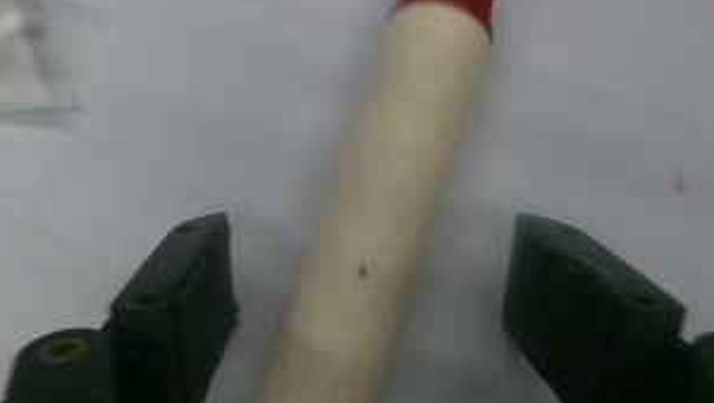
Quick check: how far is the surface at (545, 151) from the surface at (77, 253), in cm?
10.6 centimetres
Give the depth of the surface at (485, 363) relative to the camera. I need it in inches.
4.1 inches
